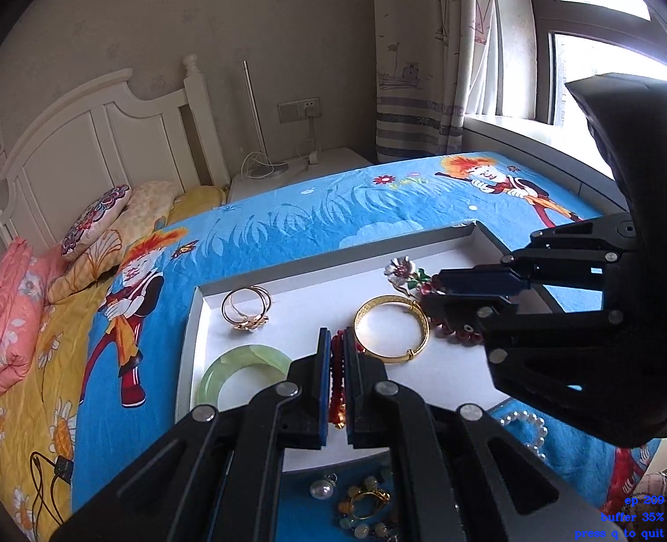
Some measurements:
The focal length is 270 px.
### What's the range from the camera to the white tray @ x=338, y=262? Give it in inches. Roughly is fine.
Roughly 10 inches.

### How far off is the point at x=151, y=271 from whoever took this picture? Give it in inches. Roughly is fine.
The point at x=151, y=271 sits about 13 inches away.

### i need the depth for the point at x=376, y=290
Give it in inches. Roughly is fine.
It's 10 inches away.

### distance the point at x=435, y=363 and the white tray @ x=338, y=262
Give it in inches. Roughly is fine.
Around 5 inches.

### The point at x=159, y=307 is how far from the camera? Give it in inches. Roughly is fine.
Somewhere near 10 inches.

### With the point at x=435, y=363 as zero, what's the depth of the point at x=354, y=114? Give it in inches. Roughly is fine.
Looks like 34 inches.

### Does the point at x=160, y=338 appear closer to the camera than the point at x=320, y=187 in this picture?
Yep.

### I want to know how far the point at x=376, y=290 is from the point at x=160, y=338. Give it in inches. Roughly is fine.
That's roughly 9 inches.

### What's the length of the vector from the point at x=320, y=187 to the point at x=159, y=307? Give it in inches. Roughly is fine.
Estimated: 12 inches.

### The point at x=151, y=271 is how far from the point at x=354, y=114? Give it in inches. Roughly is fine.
41 inches or so.

